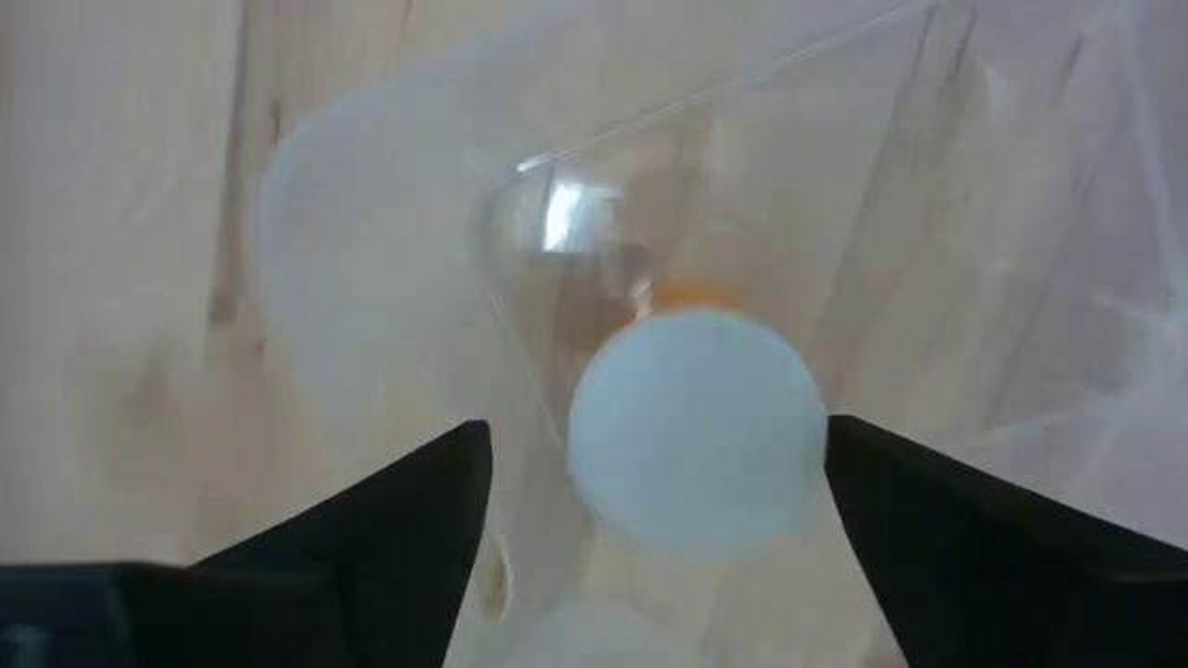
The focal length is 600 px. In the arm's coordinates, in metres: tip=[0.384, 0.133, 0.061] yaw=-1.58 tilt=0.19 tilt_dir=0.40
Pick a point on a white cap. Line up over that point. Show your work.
White cap: at (697, 436)
Going straight down, the gripper lands at: (655, 444)
Gap right in the picture ~ 0.006 m
Gap up in the picture ~ 0.007 m
Picture right, in the arm's axes = (cos(yaw), sin(yaw)) = (cos(-1.58), sin(-1.58)) = (-0.009, -1.000)
Picture up, in the arm's axes = (-sin(yaw), cos(yaw)) = (1.000, -0.009)
Move = gap right * picture right + gap up * picture up = 0.006 * (-0.009, -1.000) + 0.007 * (1.000, -0.009) = (0.007, -0.006) m
New position = tip + move = (0.384, 0.133) + (0.007, -0.006) = (0.391, 0.127) m
Distance to move = sqrt(0.007**2 + (-0.006)**2) = 0.009 m
Lined up before moving (within 0.02 m)? 0.009 < 0.02, so yes
